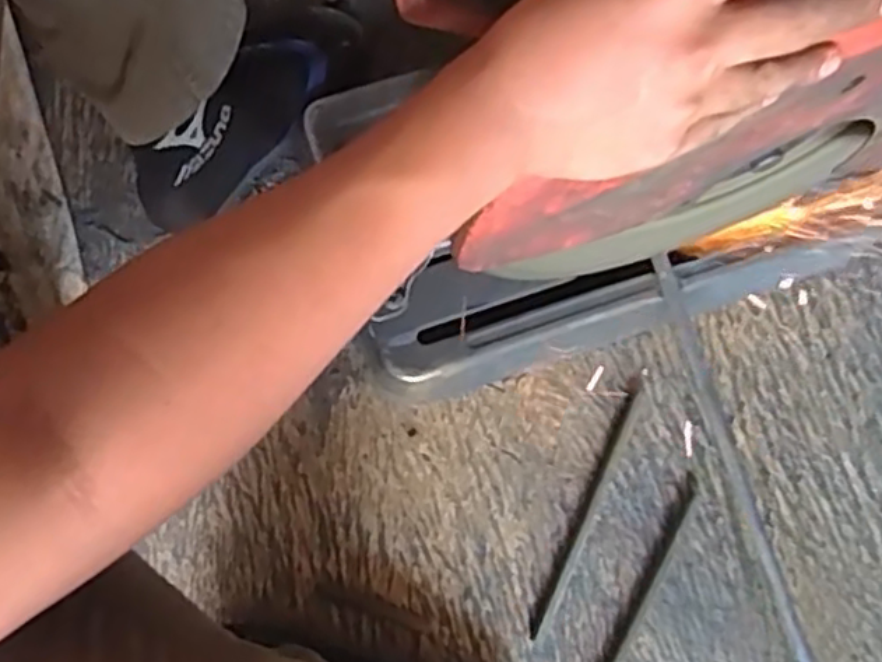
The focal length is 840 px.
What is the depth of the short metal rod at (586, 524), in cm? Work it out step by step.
Endpoints: (642, 377), (531, 643)
True size ≈ 23.9 cm
Size in the image = √((642 - 531)² + (643 - 377)²) = 288 px
Depth = focal length × true size / size in the image = 840 × 23.9 / 288 = 69.7 cm
